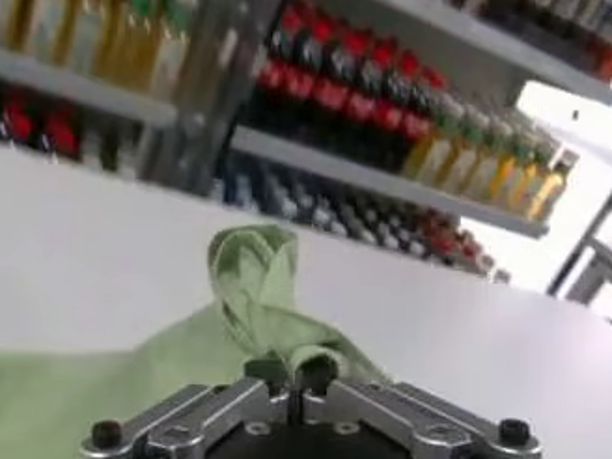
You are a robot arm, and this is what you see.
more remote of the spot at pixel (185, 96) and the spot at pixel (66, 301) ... spot at pixel (185, 96)
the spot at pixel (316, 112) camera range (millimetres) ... 1251
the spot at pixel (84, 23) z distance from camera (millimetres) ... 1007
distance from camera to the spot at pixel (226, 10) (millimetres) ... 1008
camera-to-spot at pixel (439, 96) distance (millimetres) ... 1314
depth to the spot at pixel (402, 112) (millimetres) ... 1310
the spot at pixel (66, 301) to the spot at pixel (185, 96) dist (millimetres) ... 742
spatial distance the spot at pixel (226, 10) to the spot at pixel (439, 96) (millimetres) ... 518
